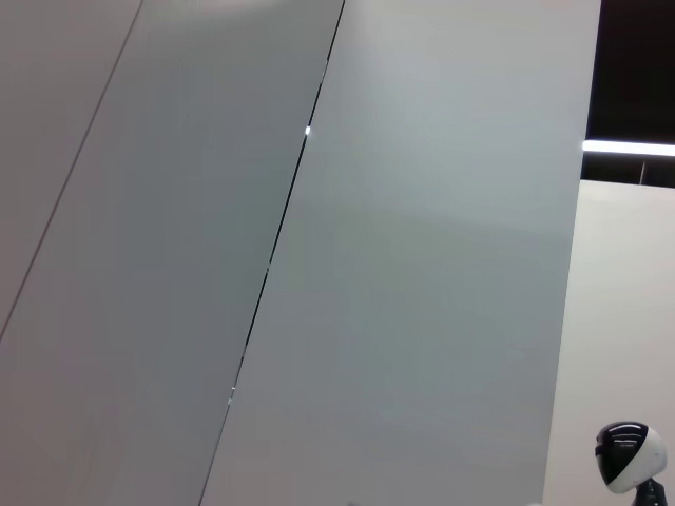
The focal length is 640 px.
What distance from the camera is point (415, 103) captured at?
0.99m

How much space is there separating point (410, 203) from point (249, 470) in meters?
0.42

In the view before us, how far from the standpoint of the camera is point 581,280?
8.630 ft

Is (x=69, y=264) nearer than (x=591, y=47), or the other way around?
(x=69, y=264)

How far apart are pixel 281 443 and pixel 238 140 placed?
39.1cm

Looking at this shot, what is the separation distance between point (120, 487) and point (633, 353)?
2.24 meters

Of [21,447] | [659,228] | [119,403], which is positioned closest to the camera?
[21,447]

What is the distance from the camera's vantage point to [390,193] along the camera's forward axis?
0.94 metres

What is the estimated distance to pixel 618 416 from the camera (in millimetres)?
2385

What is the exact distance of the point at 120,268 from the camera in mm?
624

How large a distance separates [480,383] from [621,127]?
128.59 inches

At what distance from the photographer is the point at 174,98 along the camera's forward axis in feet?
2.22

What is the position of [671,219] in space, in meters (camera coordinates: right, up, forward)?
(1.415, 0.150, 2.695)

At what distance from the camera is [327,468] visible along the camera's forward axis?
80.1 centimetres

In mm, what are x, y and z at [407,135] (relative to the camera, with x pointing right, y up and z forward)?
(117, 182, 972)

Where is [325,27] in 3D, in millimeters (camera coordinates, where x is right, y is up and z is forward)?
(-8, 372, 1052)

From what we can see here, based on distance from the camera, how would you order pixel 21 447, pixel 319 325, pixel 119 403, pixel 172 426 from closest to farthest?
1. pixel 21 447
2. pixel 119 403
3. pixel 172 426
4. pixel 319 325

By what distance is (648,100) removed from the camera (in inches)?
137.18

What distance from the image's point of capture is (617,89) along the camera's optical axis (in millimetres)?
3506

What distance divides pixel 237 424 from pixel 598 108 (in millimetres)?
3340

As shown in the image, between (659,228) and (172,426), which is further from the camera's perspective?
(659,228)

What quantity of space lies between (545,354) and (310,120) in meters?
0.50

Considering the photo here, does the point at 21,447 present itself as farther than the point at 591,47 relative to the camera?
No
